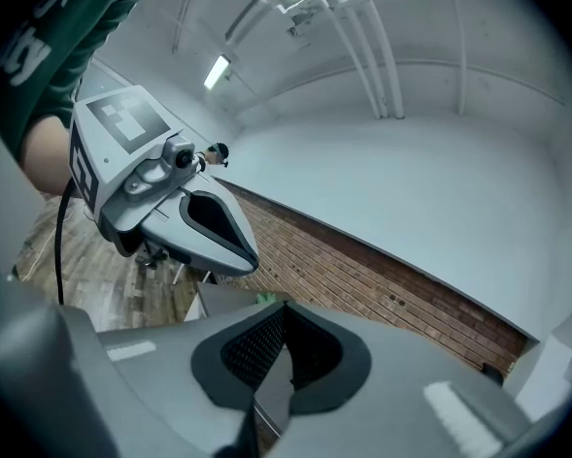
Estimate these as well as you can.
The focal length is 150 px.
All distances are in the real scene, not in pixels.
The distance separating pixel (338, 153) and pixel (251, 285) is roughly 5 feet.
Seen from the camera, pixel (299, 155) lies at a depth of 6 feet.
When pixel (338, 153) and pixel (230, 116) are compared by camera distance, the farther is pixel (230, 116).
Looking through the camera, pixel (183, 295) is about 4 feet away.
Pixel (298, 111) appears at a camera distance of 7 feet.
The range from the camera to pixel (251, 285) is 5 feet.
